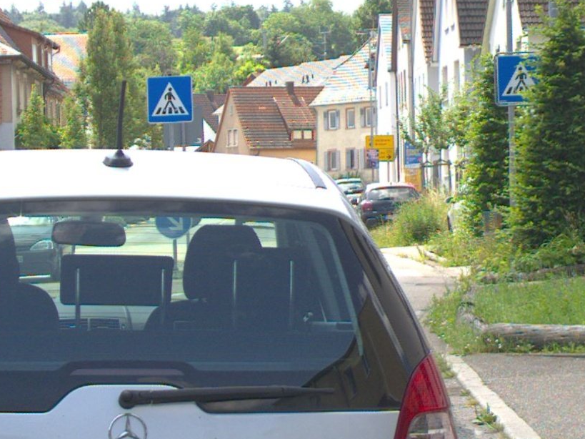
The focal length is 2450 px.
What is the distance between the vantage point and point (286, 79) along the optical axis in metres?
39.1

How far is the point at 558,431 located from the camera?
14807mm

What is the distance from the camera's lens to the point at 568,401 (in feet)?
54.8

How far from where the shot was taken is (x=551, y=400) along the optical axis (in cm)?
1674
